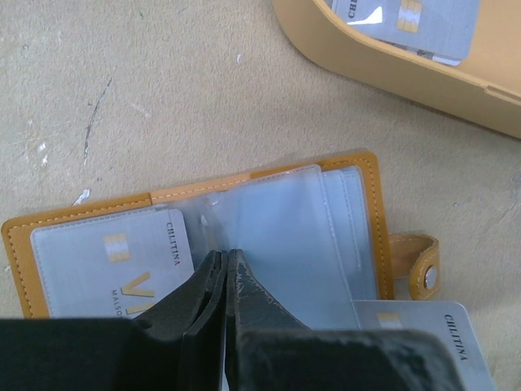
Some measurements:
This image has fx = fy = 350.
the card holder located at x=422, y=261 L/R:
right
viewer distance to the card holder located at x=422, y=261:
15 cm
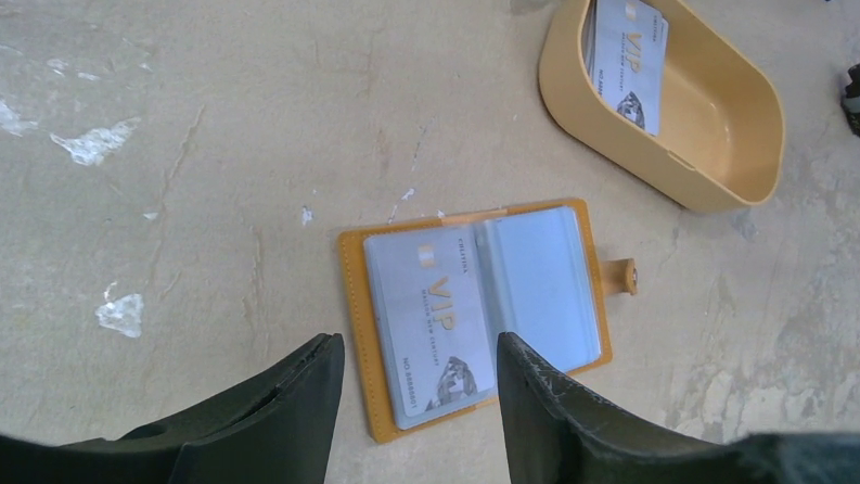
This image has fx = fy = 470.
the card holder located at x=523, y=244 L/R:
right
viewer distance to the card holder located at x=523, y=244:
26 cm
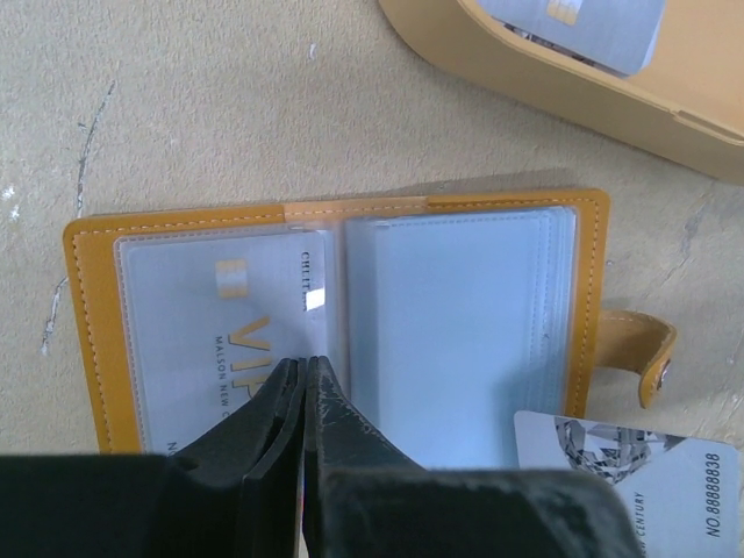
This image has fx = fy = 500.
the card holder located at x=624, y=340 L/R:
right
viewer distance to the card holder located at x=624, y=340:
17 cm
